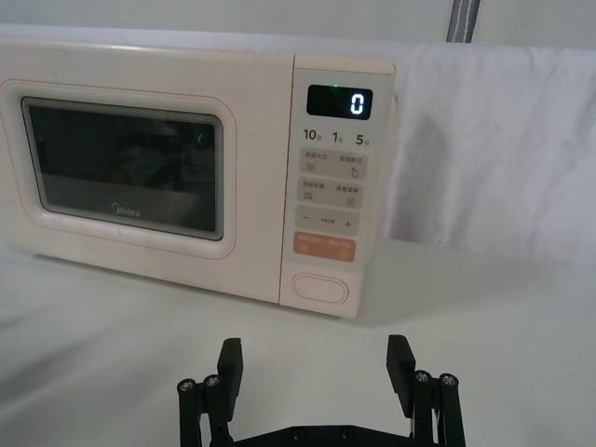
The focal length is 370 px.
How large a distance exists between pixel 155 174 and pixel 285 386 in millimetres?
235

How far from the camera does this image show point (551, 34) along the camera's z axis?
1.973 feet

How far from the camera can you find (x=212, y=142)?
337 millimetres

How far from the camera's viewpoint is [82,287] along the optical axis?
1.321ft

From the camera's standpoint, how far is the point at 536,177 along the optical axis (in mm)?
582

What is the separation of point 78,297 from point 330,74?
0.337 metres

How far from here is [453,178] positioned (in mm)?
617

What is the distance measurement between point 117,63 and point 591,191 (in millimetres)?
673

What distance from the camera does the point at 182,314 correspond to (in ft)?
1.229

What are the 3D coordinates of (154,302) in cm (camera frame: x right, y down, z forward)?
(-15.2, 8.1, 38.9)

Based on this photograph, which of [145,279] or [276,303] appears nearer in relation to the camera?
[276,303]

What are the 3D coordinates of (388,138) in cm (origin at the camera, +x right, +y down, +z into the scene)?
(7.6, -7.3, 30.5)

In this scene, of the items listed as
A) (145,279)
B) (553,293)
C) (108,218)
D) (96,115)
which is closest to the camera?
(96,115)

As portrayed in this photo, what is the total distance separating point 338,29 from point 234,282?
0.547 meters

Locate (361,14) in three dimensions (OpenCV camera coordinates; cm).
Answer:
(11.8, -38.9, 67.0)

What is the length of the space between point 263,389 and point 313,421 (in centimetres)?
4.8

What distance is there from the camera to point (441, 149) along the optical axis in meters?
0.605

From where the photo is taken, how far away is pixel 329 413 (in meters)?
0.280

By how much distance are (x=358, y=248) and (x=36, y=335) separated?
0.304 m

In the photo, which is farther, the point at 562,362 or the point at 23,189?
the point at 23,189

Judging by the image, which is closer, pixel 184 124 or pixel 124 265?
pixel 184 124

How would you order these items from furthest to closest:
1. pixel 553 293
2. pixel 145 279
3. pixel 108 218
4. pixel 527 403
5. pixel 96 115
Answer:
pixel 553 293
pixel 145 279
pixel 108 218
pixel 96 115
pixel 527 403

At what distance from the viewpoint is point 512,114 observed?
1.837ft
